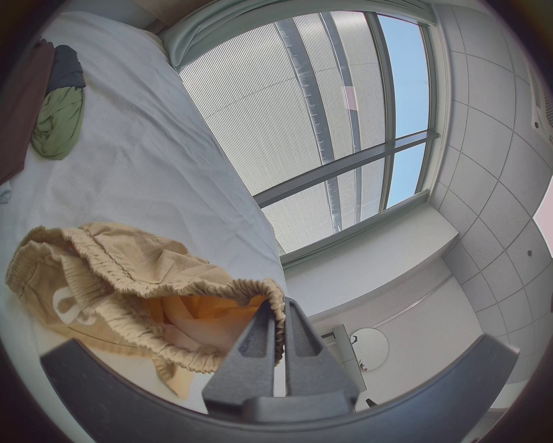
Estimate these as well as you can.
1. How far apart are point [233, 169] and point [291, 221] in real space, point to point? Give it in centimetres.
91.4 cm
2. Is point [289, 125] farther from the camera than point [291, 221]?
No
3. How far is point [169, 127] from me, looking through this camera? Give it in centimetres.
41.2 cm
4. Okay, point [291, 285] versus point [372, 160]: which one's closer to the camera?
Point [372, 160]
